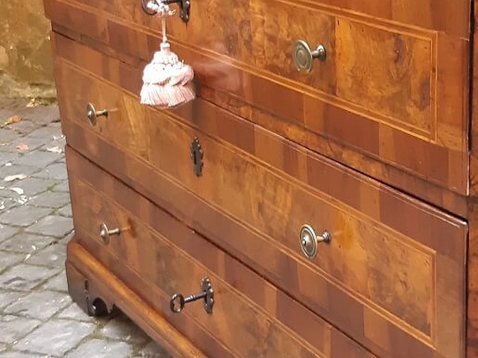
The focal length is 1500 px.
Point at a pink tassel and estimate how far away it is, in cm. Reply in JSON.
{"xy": [166, 74], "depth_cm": 196.7}
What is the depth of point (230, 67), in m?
1.935
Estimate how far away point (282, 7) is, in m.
1.792
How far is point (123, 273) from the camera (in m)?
2.460
